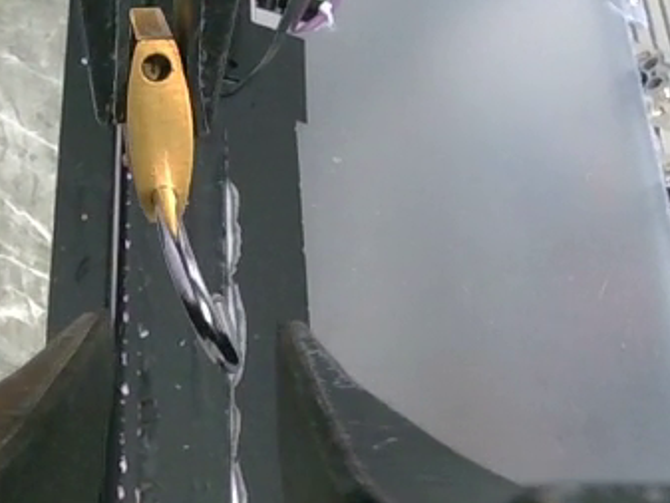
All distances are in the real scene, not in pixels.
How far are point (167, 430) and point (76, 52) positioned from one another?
22.4cm

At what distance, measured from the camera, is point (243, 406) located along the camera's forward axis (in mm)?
426

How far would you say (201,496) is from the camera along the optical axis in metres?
0.399

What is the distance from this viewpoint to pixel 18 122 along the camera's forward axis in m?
0.405

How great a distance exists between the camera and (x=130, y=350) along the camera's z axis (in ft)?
1.318

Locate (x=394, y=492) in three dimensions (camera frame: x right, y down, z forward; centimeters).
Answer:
(0.5, 2.2, 7.4)

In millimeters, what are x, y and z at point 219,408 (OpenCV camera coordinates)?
(-63, 85, 420)

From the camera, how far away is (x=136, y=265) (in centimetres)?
41.9

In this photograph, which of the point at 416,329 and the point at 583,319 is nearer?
the point at 416,329

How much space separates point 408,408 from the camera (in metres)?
0.492

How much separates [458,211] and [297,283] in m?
0.156

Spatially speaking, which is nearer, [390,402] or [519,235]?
[390,402]

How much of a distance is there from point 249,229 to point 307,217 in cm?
4.4

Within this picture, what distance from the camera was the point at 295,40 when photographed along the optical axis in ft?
1.746

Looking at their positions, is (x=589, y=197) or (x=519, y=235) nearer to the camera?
(x=519, y=235)

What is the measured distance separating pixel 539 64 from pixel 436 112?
146mm

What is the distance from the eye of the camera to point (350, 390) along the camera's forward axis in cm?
10.8
